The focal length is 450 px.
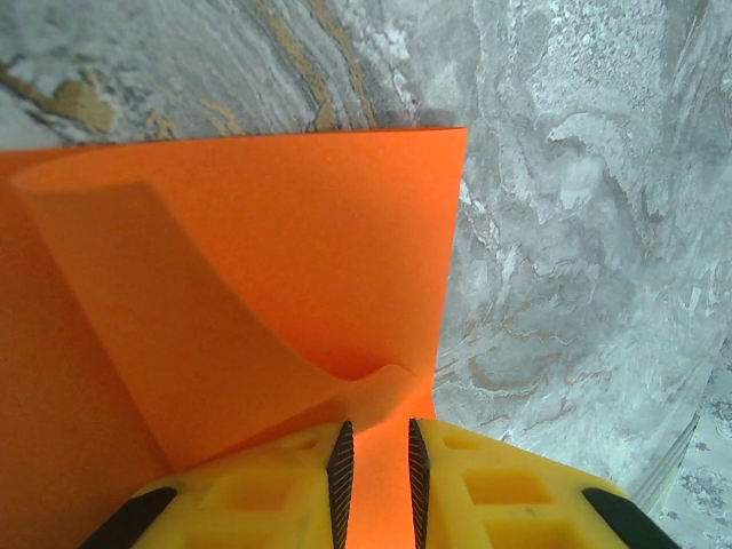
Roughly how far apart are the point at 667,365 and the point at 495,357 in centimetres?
24.9

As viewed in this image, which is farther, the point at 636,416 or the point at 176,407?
the point at 636,416

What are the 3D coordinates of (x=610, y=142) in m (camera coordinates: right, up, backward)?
(0.072, 0.040, -0.135)

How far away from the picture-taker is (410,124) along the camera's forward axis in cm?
7.8

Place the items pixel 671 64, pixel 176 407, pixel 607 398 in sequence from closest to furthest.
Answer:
pixel 176 407 < pixel 671 64 < pixel 607 398

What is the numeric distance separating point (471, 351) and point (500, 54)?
7.1cm

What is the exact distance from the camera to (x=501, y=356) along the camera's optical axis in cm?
13.1

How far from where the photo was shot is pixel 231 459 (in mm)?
72

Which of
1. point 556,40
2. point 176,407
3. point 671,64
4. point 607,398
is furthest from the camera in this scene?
point 607,398

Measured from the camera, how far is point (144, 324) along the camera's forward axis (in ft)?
0.18

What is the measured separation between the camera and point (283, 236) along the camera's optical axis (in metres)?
0.07

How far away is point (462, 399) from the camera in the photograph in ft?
0.41

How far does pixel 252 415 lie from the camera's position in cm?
7.3

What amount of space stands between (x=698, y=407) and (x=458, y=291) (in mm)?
576

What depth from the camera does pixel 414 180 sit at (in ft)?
0.26

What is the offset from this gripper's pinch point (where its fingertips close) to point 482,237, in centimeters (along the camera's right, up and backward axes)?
(2.4, 4.4, -1.2)

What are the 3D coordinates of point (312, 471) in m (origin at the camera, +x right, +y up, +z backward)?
(-0.009, -0.030, -0.067)

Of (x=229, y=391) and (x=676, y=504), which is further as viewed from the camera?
(x=676, y=504)

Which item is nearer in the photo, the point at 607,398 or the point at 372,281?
the point at 372,281

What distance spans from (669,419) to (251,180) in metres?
0.46

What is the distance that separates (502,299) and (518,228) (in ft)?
0.06

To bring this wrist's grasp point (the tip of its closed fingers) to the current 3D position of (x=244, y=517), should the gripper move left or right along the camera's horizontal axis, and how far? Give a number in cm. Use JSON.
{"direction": "left", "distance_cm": 1.8}

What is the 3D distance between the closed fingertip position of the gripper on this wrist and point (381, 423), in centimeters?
0.6

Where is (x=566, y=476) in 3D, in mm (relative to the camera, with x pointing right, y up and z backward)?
(29, -30, -65)

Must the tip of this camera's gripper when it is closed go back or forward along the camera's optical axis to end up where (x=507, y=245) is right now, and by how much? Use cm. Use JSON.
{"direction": "forward", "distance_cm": 2.1}

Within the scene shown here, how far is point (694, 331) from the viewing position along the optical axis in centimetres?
34.0

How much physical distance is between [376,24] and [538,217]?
72 millimetres
